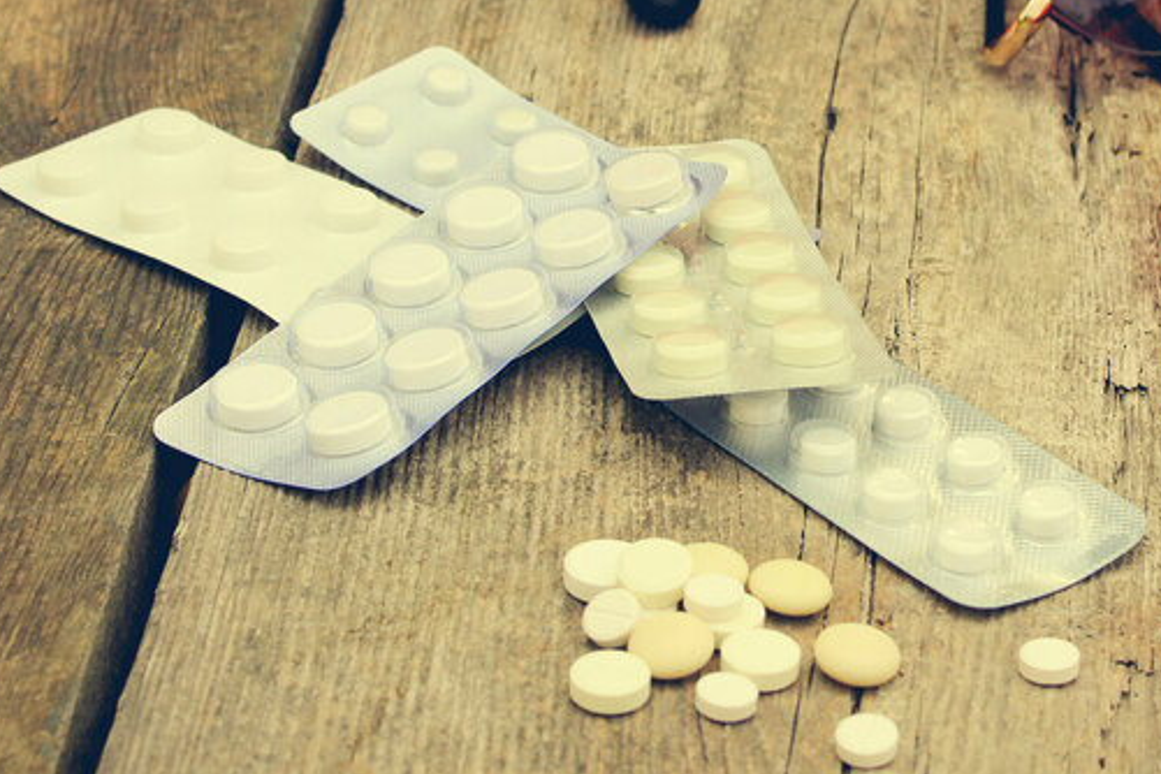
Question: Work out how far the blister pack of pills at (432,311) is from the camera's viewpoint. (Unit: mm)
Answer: 410 millimeters.

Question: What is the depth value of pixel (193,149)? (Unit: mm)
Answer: 447 millimeters.

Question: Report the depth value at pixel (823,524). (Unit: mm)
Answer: 394 millimeters.

